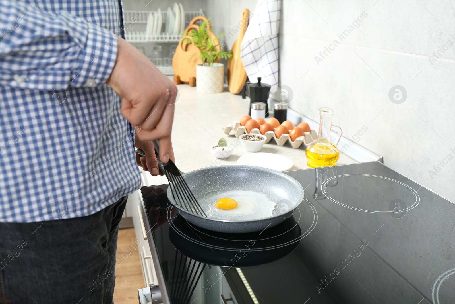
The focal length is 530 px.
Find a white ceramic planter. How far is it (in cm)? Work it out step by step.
Position in the image: (210, 78)
Edge pixels: (199, 92), (221, 63)
Apparent size = √((221 - 199)² + (92 - 63)²) = 36 px
Physical size ≈ 14.4 cm
Depth = focal length · physical size / apparent size = 530 · 14.4 / 36 = 212.0 cm
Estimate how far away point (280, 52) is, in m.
1.772
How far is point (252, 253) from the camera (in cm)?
96.2
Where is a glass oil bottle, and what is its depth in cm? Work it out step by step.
Position in the image: (324, 142)
Edge pixels: (320, 166), (329, 108)
Apparent size = √((329 - 320)² + (166 - 108)²) = 59 px
Physical size ≈ 14.6 cm
Depth = focal length · physical size / apparent size = 530 · 14.6 / 59 = 131.2 cm
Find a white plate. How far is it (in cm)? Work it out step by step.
Position in the image: (266, 161)
Edge pixels: (238, 158), (293, 163)
Apparent size = √((293 - 238)² + (163 - 158)²) = 55 px
Physical size ≈ 14.2 cm
Depth = focal length · physical size / apparent size = 530 · 14.2 / 55 = 136.8 cm
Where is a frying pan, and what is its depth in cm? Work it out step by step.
Position in the image: (240, 182)
Edge pixels: (168, 194), (303, 195)
Apparent size = √((303 - 168)² + (195 - 194)²) = 135 px
Physical size ≈ 28.4 cm
Depth = focal length · physical size / apparent size = 530 · 28.4 / 135 = 111.5 cm
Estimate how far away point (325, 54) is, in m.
1.481
